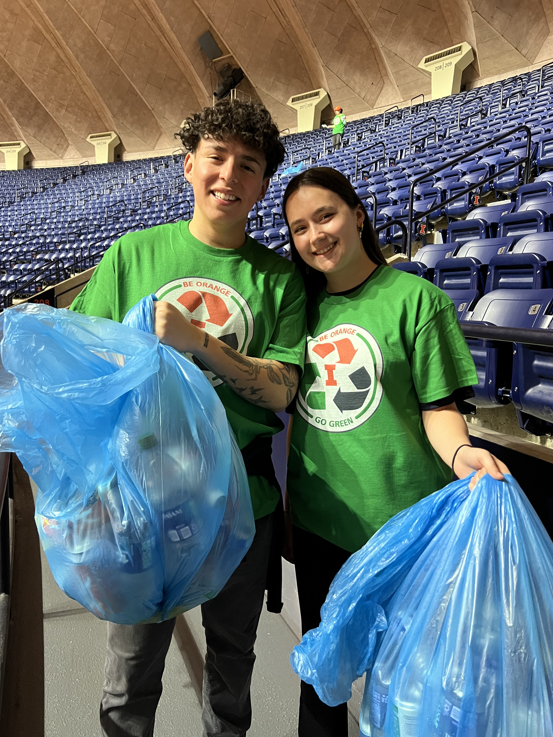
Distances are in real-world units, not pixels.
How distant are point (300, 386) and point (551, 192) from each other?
4737mm

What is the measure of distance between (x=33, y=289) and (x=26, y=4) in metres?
17.5

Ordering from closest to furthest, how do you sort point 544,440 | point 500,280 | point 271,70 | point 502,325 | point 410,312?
point 410,312 → point 544,440 → point 502,325 → point 500,280 → point 271,70

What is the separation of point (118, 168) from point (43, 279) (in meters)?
15.2

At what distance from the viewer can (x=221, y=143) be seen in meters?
1.10

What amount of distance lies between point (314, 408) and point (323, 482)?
164 mm

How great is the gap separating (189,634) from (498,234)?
3943 mm

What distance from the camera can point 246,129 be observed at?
43.4 inches

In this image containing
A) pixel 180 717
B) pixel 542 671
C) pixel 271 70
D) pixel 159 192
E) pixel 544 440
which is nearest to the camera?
pixel 542 671

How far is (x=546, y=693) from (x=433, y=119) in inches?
582

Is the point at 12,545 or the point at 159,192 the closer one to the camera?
the point at 12,545

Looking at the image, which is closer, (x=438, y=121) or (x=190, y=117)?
(x=190, y=117)

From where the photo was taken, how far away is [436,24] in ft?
57.3

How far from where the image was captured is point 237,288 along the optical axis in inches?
45.2

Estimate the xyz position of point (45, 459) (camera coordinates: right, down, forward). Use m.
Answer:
(-0.36, 0.14, 0.81)

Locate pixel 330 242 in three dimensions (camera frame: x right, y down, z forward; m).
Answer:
(0.12, -0.27, 1.14)

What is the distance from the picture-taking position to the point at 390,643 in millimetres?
844

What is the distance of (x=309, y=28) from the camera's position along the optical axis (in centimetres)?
1919

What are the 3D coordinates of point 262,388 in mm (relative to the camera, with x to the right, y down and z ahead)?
(-29, 42, 1073)

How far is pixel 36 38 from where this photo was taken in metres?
22.0

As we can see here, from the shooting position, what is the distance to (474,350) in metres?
2.34

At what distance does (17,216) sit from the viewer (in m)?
18.1
